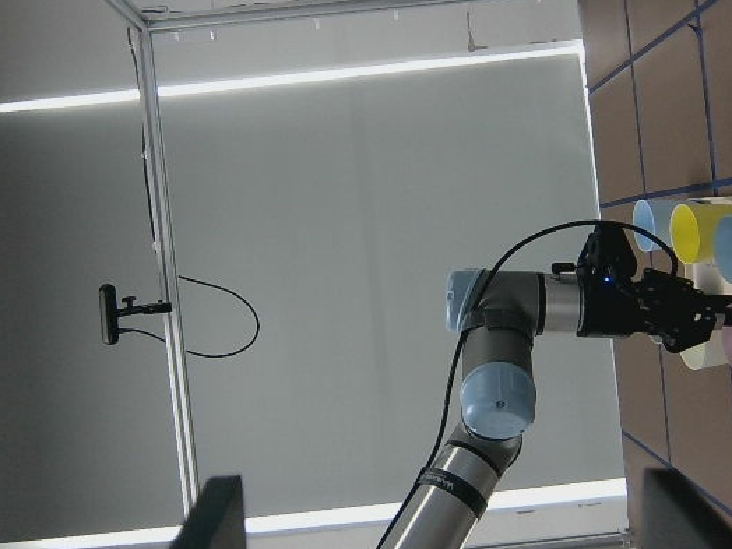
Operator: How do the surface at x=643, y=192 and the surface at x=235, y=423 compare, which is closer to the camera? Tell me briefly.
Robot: Looks like the surface at x=643, y=192.
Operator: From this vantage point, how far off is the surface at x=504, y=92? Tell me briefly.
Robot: 2.28 m or so.
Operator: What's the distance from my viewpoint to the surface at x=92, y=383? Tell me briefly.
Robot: 2.44 m from the camera.
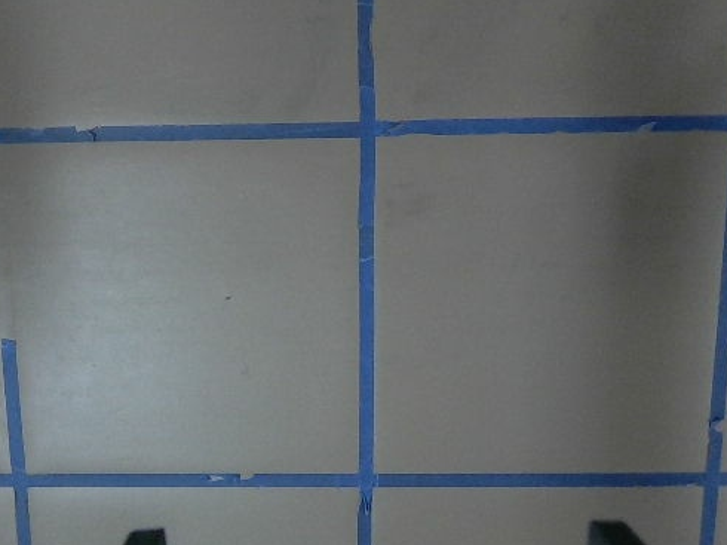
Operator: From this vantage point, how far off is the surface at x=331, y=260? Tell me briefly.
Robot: 0.46 m or so.
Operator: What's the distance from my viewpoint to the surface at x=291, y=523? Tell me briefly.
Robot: 0.48 m from the camera.
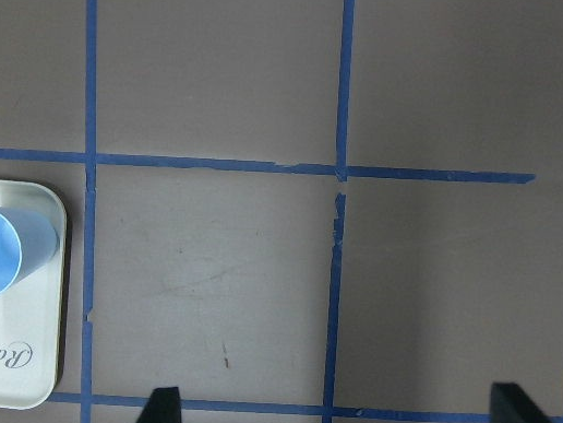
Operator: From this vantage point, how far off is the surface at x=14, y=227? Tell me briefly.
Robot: 0.42 m or so.
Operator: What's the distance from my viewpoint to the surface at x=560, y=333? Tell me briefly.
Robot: 0.49 m from the camera.
